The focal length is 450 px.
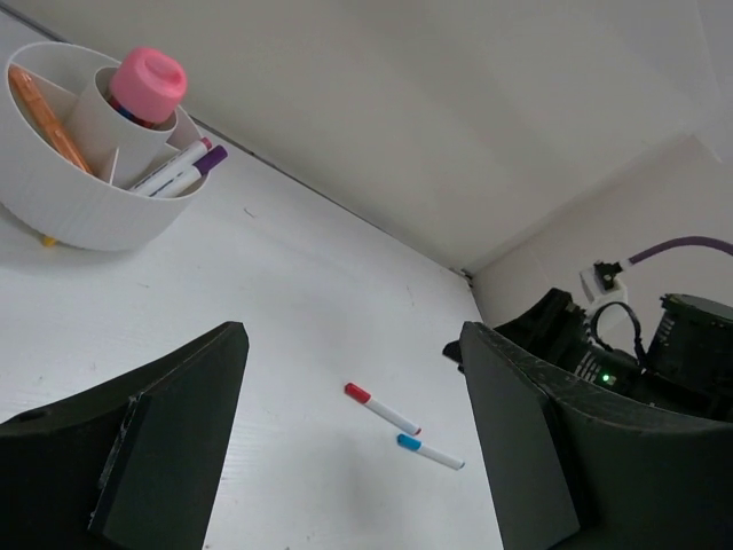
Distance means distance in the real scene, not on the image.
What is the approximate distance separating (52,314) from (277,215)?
317 mm

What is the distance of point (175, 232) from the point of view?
450 millimetres

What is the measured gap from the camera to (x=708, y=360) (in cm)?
30.8

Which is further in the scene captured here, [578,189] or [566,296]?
[578,189]

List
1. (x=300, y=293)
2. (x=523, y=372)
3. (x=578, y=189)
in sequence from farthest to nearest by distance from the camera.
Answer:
1. (x=578, y=189)
2. (x=300, y=293)
3. (x=523, y=372)

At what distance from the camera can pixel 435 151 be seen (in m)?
0.736

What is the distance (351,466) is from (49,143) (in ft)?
1.250

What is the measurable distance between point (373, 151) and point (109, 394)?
66.9cm

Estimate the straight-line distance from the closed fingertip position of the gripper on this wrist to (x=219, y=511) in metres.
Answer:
0.265

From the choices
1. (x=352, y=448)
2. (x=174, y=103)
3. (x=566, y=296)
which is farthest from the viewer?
(x=352, y=448)

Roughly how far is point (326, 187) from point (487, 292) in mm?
492

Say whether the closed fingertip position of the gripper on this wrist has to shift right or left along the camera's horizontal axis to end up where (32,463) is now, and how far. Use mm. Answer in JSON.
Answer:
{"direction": "left", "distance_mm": 37}

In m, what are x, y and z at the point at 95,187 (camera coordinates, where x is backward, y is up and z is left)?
(-0.311, 0.066, 0.192)

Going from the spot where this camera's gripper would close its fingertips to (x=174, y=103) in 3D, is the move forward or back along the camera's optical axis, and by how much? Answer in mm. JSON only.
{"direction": "forward", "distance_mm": 181}

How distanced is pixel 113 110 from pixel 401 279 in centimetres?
52.5

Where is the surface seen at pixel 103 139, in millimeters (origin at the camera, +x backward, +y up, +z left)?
(-327, 105, 196)

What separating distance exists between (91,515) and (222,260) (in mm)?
429

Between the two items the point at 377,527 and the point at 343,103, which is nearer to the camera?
the point at 377,527

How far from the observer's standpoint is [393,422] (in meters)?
0.542

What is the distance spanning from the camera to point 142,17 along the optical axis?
495 mm

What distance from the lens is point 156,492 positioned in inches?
3.45

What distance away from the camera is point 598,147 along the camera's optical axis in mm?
797

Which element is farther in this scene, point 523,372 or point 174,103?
point 174,103

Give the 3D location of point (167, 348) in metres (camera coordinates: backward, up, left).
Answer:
(-0.375, -0.057, 0.170)

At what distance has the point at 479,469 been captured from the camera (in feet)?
2.062

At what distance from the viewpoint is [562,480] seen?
0.072 meters

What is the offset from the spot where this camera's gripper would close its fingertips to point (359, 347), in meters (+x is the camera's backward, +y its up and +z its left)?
(-0.424, -0.068, 0.008)
